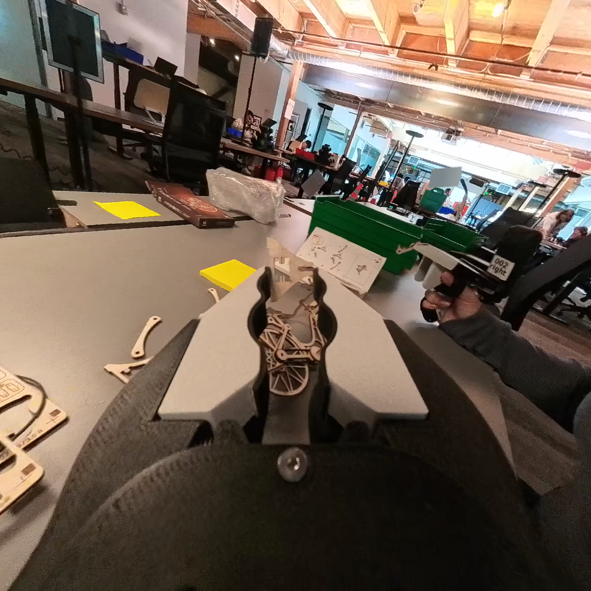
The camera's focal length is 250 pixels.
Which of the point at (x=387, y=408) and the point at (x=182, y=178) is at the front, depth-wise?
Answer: The point at (x=387, y=408)
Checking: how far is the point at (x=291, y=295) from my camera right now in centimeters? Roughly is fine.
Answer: Approx. 39 centimetres
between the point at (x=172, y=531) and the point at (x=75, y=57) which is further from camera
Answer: The point at (x=75, y=57)
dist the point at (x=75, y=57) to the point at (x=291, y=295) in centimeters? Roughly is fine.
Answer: Approx. 206 centimetres
